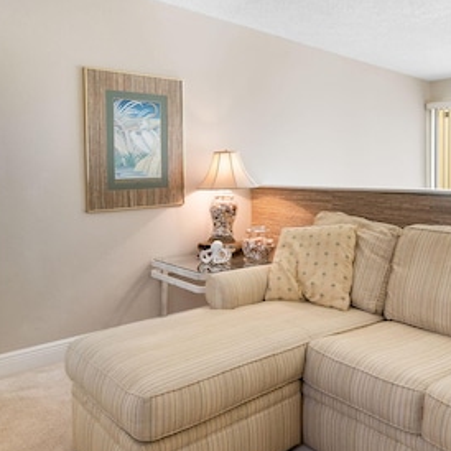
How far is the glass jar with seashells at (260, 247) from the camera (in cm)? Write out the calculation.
Opposite edges: (258, 225), (258, 264)
Real span ≈ 25.2 cm
Span in pixels = 264 − 225 = 39 px
Focal length ≈ 480 px
Depth = focal length × real span ÷ span in pixels = 480 × 25.2 ÷ 39 = 310.2 cm
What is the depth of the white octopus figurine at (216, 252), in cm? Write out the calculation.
Opposite edges: (198, 254), (233, 254)
Real span ≈ 21.3 cm
Span in pixels = 233 − 198 = 35 px
Depth = focal length × real span ÷ span in pixels = 480 × 21.3 ÷ 35 = 292.1 cm
